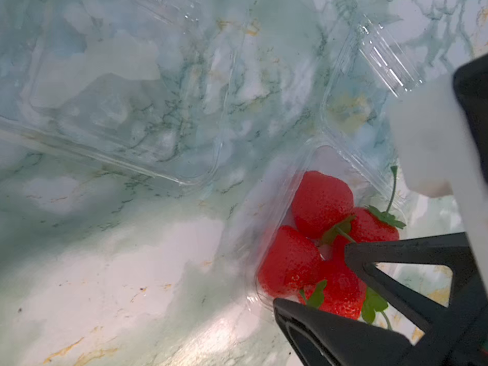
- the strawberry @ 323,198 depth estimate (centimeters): 21.2
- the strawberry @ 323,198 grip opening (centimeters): 3.3
